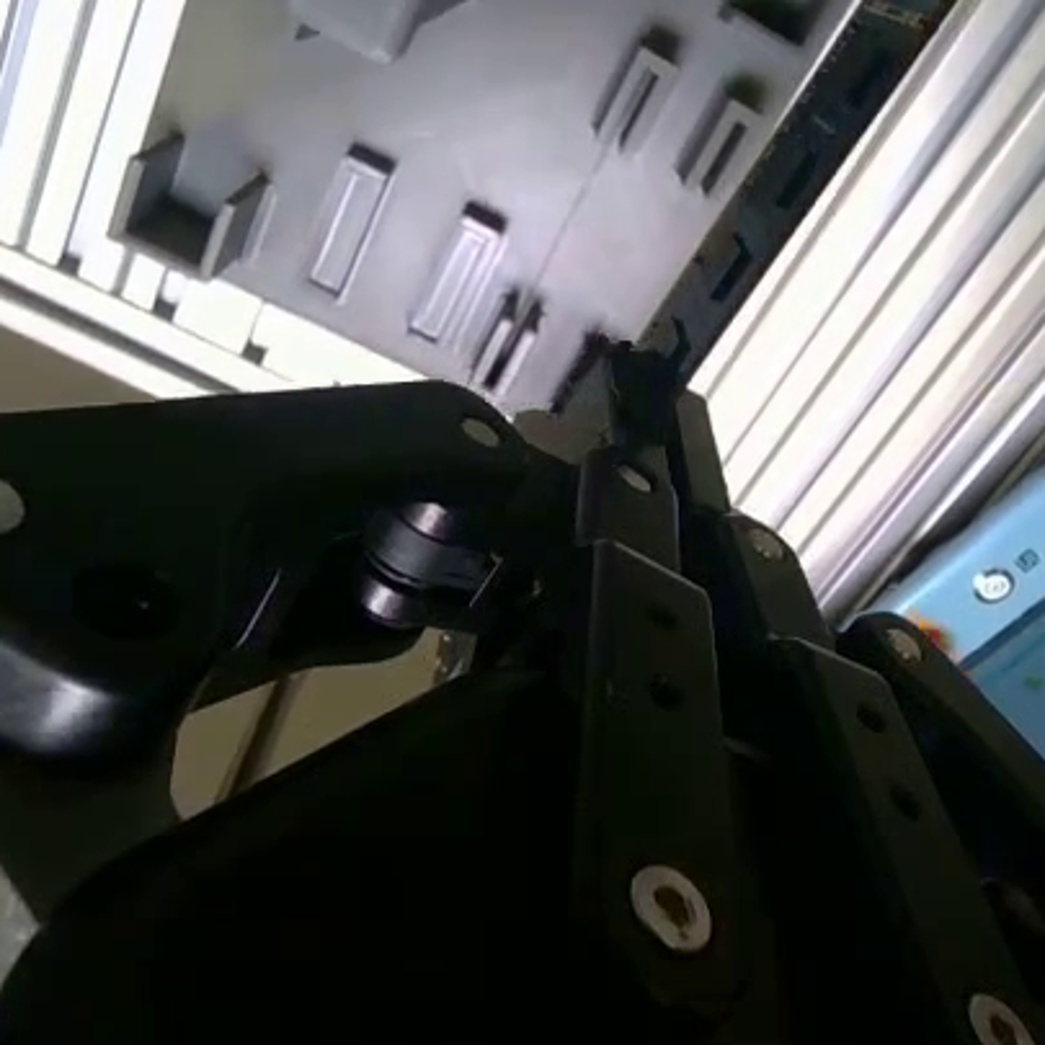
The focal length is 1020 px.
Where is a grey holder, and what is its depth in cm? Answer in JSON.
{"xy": [192, 238], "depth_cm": 38.0}
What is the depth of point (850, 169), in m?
0.39
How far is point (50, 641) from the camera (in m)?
0.07
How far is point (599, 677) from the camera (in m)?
0.08
